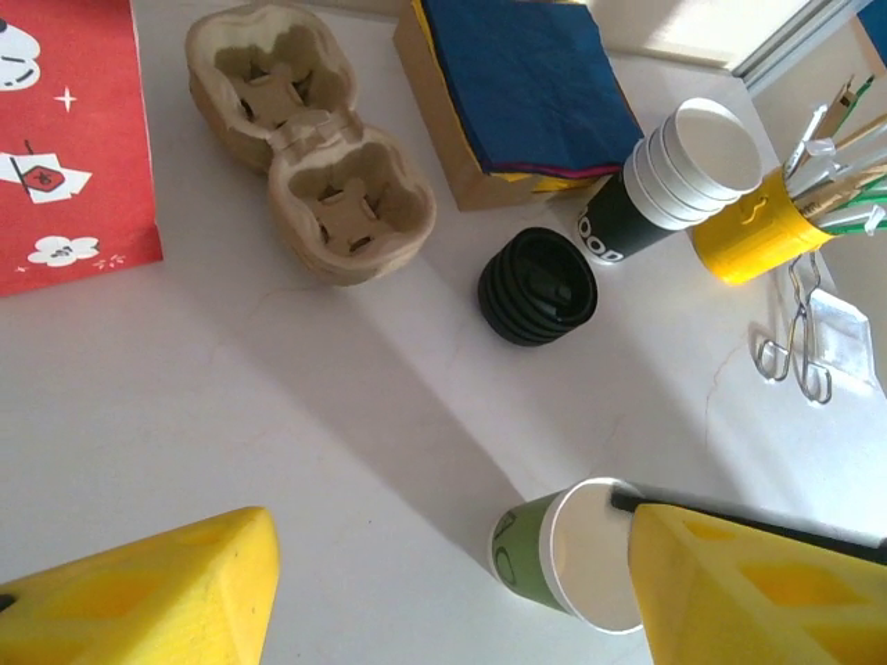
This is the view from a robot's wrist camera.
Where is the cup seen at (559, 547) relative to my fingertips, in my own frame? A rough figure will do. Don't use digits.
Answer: Right: seven centimetres, then down: twenty centimetres, then forward: eighteen centimetres
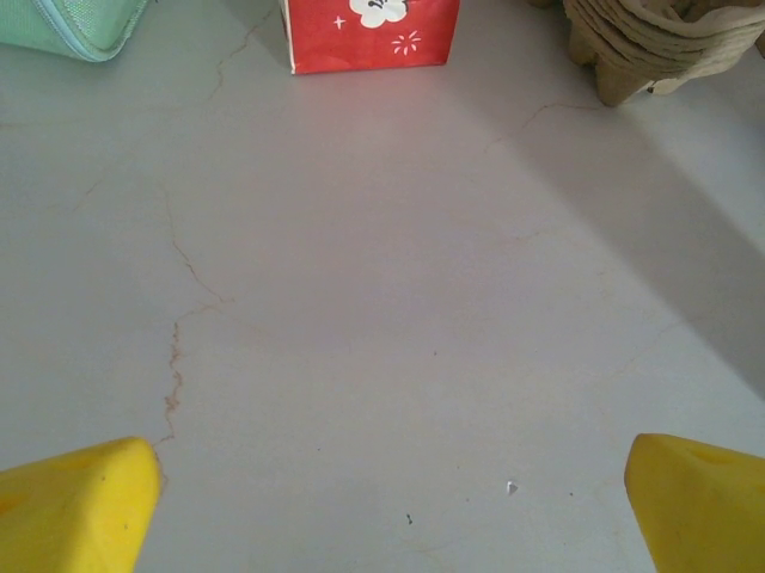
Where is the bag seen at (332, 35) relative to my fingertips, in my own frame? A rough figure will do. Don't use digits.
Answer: Left: three centimetres, then up: nine centimetres, then forward: twenty-six centimetres
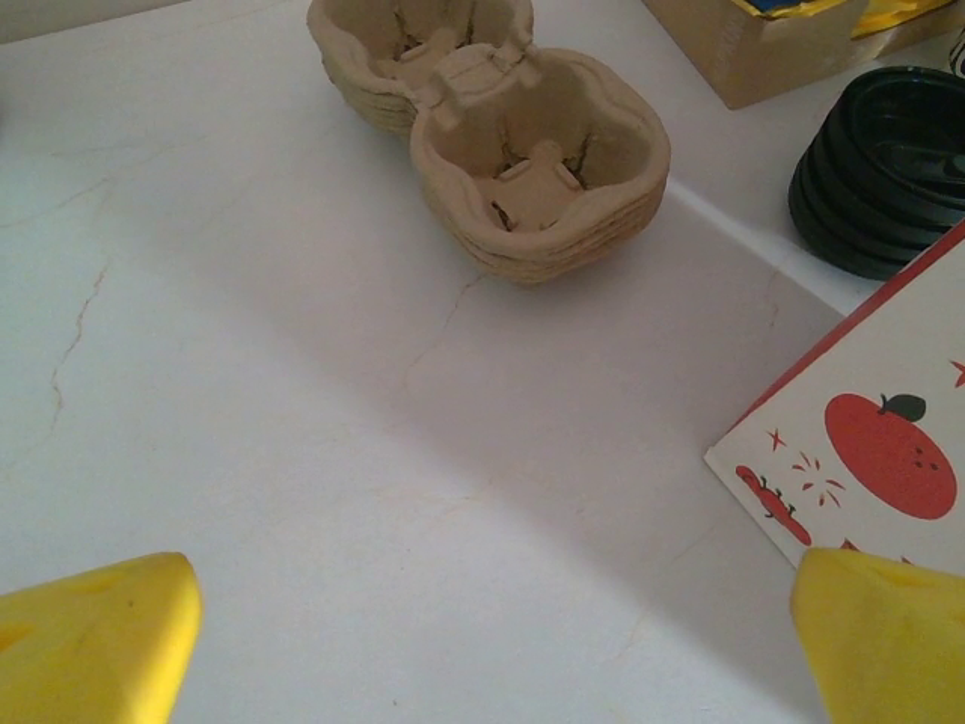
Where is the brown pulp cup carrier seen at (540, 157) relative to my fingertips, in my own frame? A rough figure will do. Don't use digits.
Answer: Right: three centimetres, then up: three centimetres, then forward: twenty-six centimetres
